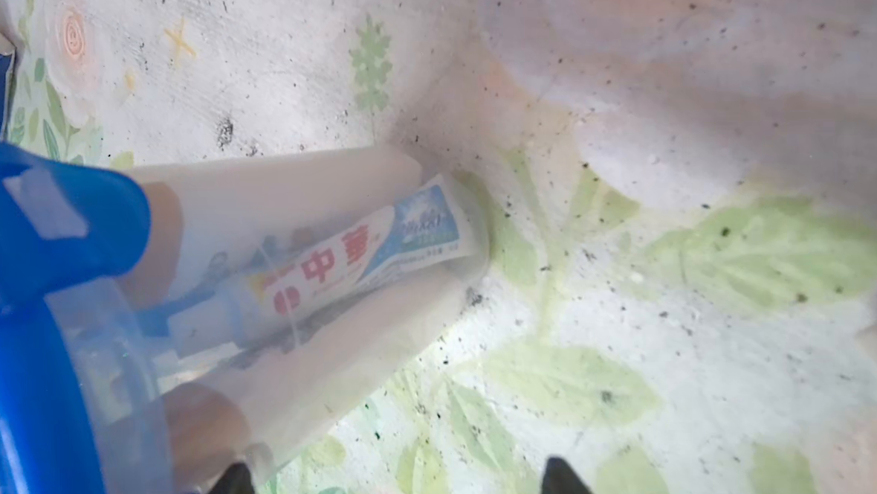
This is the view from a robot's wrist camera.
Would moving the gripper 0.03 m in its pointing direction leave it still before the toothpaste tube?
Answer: yes
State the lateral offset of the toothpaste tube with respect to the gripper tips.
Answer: Just about 0.004 m right.
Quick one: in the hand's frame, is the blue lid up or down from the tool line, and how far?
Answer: Offset is 0.049 m up.
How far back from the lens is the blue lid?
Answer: It's about 0.075 m away.
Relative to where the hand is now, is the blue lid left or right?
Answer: My answer: left.
